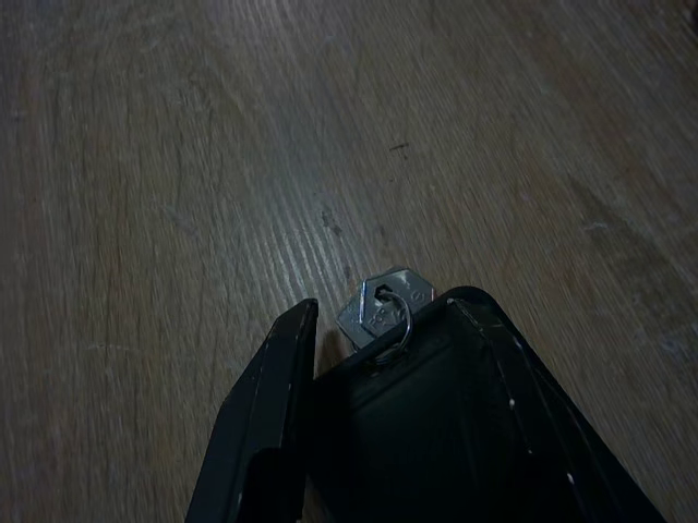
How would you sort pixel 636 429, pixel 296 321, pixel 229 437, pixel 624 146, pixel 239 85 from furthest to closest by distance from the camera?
pixel 239 85, pixel 624 146, pixel 636 429, pixel 296 321, pixel 229 437

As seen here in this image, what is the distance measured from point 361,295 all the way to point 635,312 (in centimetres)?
7.8

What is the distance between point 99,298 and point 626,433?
0.524 feet

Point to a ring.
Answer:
[384,314]

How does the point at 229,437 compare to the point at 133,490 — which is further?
the point at 133,490

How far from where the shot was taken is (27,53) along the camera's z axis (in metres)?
0.176

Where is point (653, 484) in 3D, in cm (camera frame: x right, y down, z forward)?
(7.7, 5.5, 11.1)

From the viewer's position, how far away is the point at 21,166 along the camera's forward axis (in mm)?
159

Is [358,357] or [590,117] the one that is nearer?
[358,357]

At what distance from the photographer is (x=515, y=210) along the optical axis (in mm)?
136

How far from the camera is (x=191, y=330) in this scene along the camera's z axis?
0.136 metres

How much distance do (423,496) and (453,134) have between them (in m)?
0.108

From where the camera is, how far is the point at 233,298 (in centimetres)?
13.8

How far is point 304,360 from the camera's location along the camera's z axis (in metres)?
0.087

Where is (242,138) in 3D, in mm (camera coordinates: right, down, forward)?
(-38, -45, 155)

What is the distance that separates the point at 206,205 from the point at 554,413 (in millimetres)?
121

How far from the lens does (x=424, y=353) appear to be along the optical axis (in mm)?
115

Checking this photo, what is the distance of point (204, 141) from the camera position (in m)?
0.156
